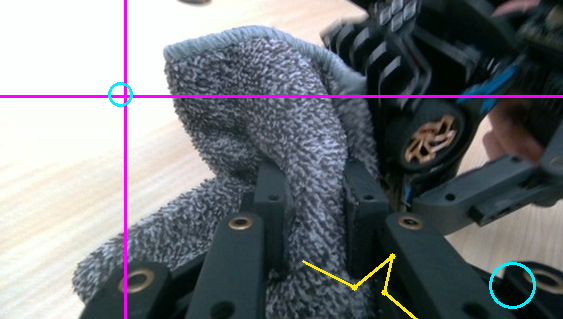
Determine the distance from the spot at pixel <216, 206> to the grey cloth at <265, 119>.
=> Just about 3.8 centimetres.
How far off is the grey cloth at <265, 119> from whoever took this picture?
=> Roughly 9.3 centimetres.
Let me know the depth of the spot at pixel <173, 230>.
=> Estimated at 9.8 centimetres.
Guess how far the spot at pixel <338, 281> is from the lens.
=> Close to 7.7 centimetres.
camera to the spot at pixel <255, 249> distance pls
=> 6.2 centimetres.
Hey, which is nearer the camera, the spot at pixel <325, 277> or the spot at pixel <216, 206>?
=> Pretty sure it's the spot at pixel <325, 277>.
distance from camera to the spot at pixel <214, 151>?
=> I'd say 11.3 centimetres.
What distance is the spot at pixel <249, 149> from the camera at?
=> I'd estimate 11.0 centimetres.
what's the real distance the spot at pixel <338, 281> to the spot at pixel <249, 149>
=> Somewhere around 5.6 centimetres.
